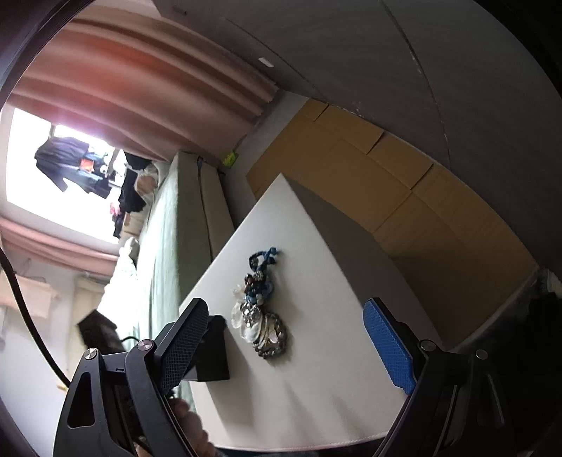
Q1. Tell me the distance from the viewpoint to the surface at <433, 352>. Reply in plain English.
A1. The z-distance from the camera to the surface at <433, 352> is 0.065m.

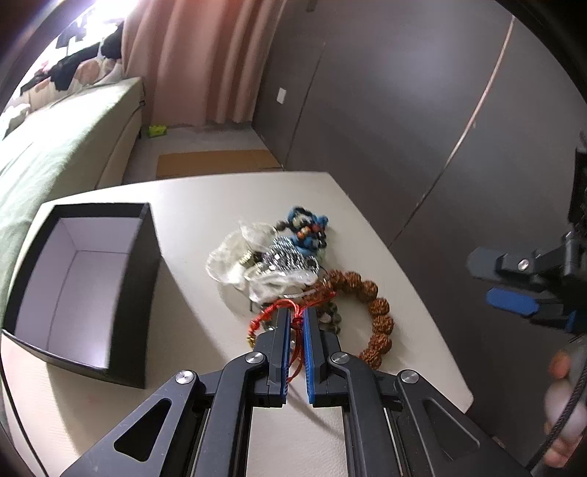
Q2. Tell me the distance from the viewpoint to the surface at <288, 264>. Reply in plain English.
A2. The z-distance from the camera to the surface at <288, 264> is 0.180m.

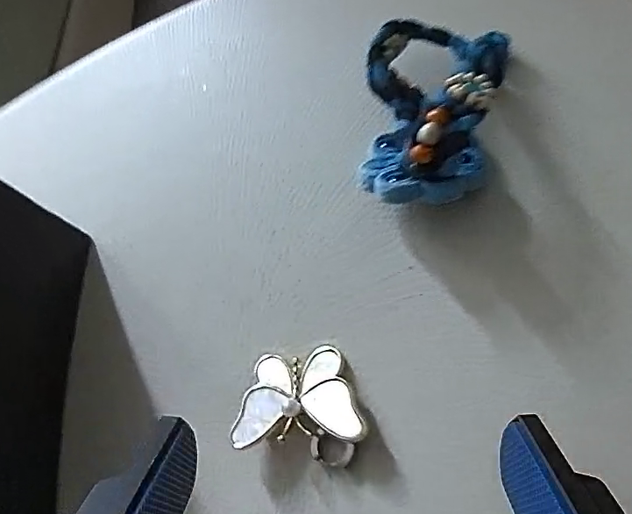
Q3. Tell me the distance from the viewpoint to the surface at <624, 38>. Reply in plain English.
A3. The z-distance from the camera to the surface at <624, 38> is 0.155m.

